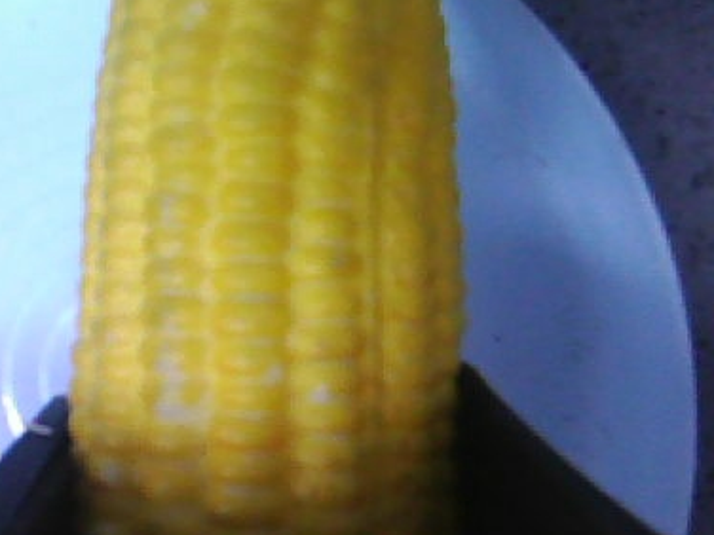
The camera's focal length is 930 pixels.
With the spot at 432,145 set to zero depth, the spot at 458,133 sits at 5.4 centimeters.
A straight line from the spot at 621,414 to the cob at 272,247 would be 8.5 centimeters long.
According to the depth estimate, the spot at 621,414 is 15.6 centimeters from the camera.
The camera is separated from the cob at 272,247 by 9.1 centimeters.
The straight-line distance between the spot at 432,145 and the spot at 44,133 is 9.4 centimeters.
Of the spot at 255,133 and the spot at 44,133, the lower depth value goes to the spot at 255,133.
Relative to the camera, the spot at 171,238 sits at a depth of 9.1 centimeters.
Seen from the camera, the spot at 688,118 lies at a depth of 16.9 centimeters.
